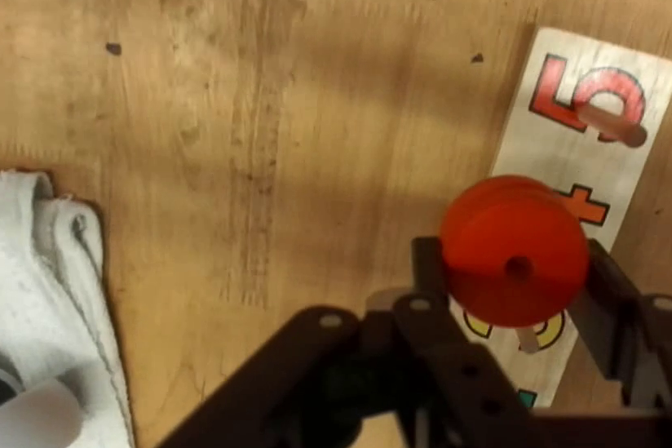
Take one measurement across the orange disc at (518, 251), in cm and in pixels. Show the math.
Real span ≈ 3.5 cm
Endpoints: (444, 265), (586, 239)
Apparent span = √((586 - 444)² + (265 - 239)²) = 144 px
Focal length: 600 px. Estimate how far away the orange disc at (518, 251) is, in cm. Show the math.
Depth = focal length × real span / apparent span = 600 × 3.5 / 144 = 14.6 cm
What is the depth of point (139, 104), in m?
0.242
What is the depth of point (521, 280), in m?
0.150
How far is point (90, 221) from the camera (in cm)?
25.2
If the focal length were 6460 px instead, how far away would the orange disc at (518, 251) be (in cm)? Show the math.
Depth = focal length × real span / apparent span = 6460 × 3.5 / 144 = 157.0 cm
